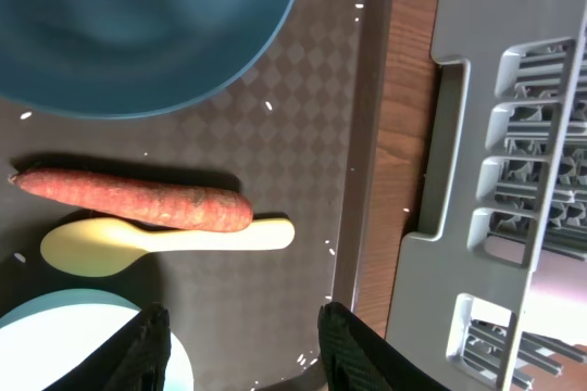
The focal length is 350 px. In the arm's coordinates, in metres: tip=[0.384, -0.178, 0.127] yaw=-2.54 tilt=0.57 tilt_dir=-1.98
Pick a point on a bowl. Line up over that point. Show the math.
Bowl: at (95, 59)
Going straight down, the gripper lands at: (138, 223)
Gap right in the picture ≈ -0.018 m
Gap up in the picture ≈ 0.088 m
Picture right, in the arm's axes = (cos(yaw), sin(yaw)) = (cos(-2.54), sin(-2.54)) = (-0.824, -0.566)
Picture up, in the arm's axes = (-sin(yaw), cos(yaw)) = (0.566, -0.824)
Move = gap right · picture right + gap up · picture up = -0.018 · (-0.824, -0.566) + 0.088 · (0.566, -0.824) = (0.065, -0.062) m
Goal = tip + move = (0.384, -0.178) + (0.065, -0.062) = (0.449, -0.240) m
Distance to move = √(0.065² + (-0.062)²) = 0.090 m
Lined up to begin with (within 0.02 m)? 0.090 ≥ 0.02, so no
